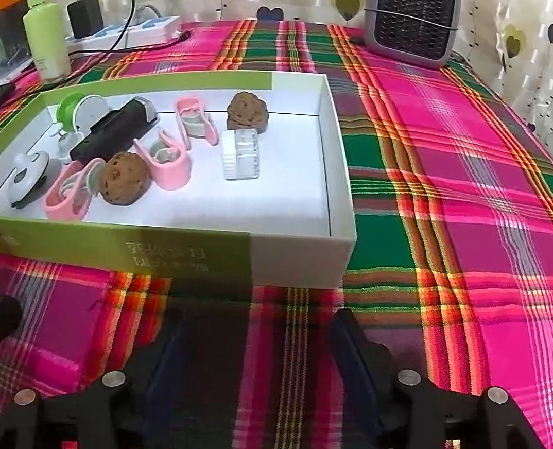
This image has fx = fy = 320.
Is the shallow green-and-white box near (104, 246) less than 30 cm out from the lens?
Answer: yes
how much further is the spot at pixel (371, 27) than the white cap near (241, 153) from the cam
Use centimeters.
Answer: The spot at pixel (371, 27) is farther by 15.6 cm.
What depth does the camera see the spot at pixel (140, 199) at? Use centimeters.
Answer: The camera is 16.4 cm from the spot at pixel (140, 199).
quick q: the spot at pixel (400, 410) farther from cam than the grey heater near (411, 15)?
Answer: no
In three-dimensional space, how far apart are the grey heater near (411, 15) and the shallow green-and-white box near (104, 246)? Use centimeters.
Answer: Just about 38.8 cm.
